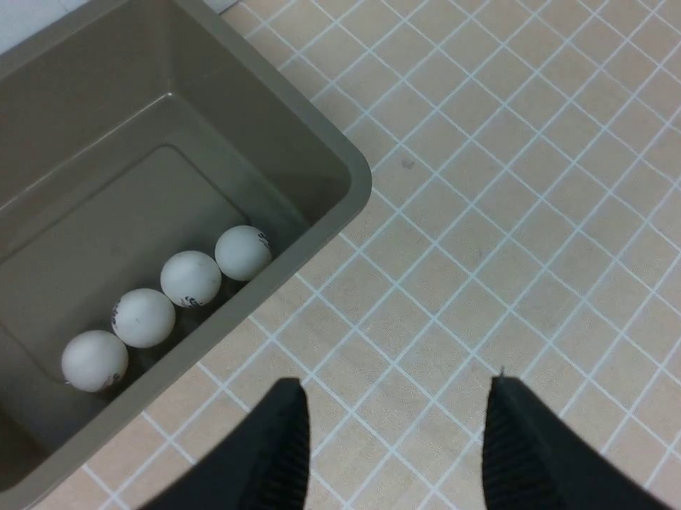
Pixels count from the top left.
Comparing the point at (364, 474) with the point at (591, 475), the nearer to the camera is the point at (591, 475).
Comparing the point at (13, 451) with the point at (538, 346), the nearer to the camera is the point at (13, 451).
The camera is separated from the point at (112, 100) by 49 centimetres.
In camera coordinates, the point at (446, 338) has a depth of 48 centimetres.
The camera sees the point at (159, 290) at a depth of 47 centimetres.
